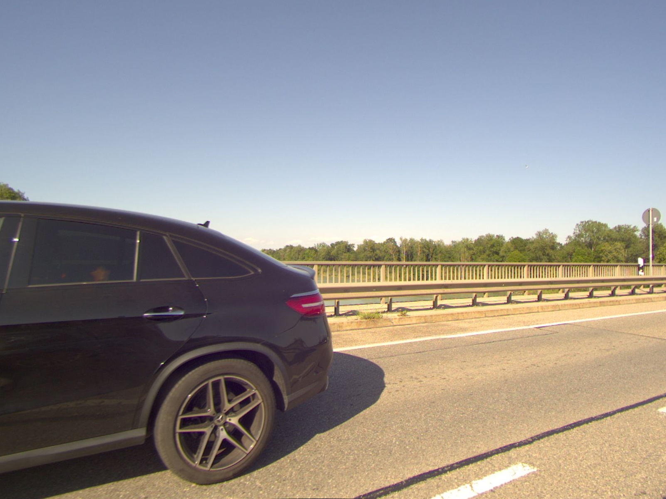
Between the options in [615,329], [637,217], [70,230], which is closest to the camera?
[70,230]

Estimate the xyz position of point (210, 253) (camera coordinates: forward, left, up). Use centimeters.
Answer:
(275, 83, -3)

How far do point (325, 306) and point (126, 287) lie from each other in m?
1.40

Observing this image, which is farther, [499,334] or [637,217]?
[637,217]

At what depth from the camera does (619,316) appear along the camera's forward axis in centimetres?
955

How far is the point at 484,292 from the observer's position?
1219 cm

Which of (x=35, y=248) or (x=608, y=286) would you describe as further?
(x=608, y=286)

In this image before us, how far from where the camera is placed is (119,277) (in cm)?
272

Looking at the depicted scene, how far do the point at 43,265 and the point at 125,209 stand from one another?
59 cm

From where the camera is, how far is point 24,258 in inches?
99.4

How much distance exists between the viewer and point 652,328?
8078 millimetres

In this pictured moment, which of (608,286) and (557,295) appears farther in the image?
(608,286)

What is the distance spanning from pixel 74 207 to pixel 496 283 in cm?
964

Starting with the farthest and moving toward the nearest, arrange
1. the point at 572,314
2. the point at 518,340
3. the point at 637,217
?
the point at 637,217
the point at 572,314
the point at 518,340

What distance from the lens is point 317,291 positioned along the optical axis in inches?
118

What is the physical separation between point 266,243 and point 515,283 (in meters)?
9.08

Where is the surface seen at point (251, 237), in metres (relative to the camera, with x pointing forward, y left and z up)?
(3.09, 0.62, 0.09)

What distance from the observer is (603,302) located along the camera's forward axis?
12.1 meters

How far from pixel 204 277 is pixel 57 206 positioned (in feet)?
3.16

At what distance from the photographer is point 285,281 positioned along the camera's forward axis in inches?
118

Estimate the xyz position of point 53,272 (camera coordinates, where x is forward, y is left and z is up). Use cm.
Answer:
(246, 171, -13)

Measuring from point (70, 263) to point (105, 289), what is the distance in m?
0.30

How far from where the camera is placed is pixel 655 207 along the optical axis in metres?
14.7
